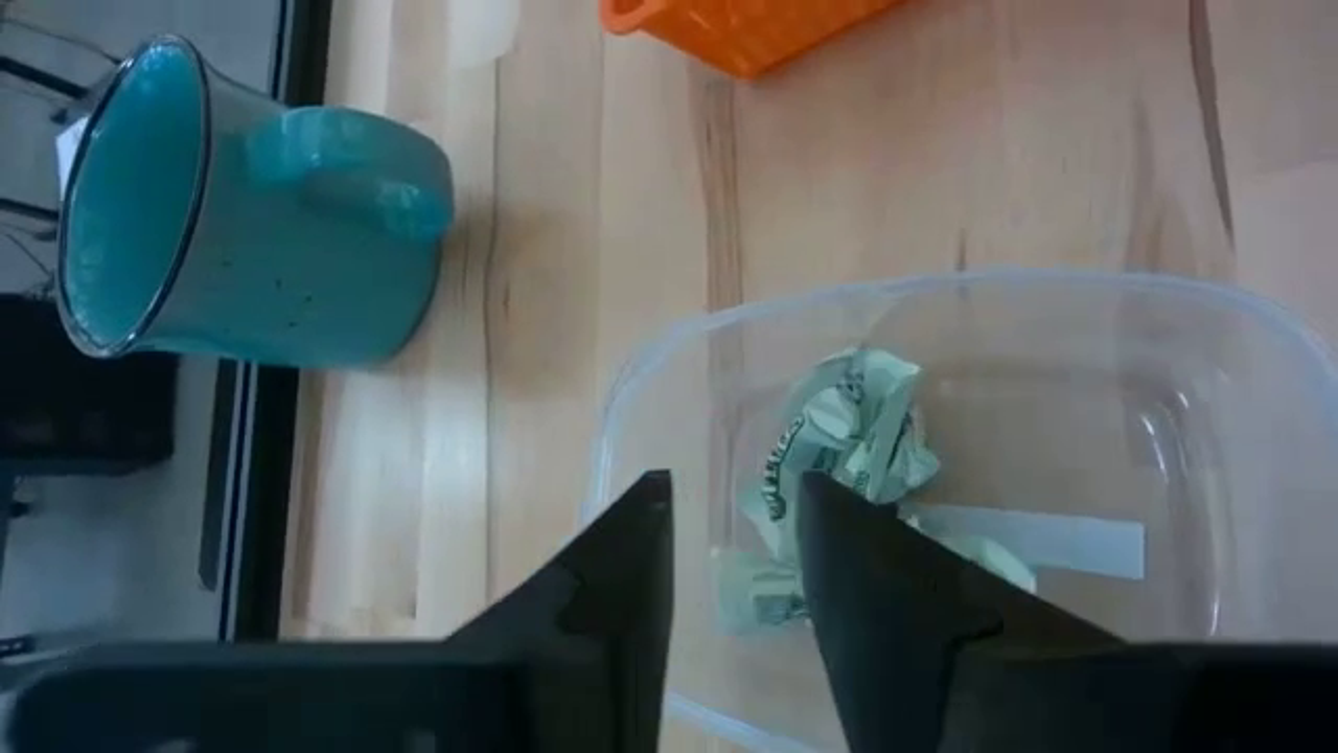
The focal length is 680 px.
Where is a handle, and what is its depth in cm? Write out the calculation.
Pixel: (364, 164)
Edge pixels: (338, 207), (373, 115)
Size in pixels = √((373 - 338)² + (207 - 115)²) = 98 px
True size ≈ 3.3 cm
Distance = focal length · true size / size in pixels = 680 · 3.3 / 98 = 22.9 cm
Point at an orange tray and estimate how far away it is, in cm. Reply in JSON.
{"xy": [745, 34], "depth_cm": 18.8}
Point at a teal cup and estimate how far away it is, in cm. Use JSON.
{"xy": [258, 212], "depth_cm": 21.6}
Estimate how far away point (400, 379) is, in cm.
29.1
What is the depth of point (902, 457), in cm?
15.4
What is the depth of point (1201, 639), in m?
0.141
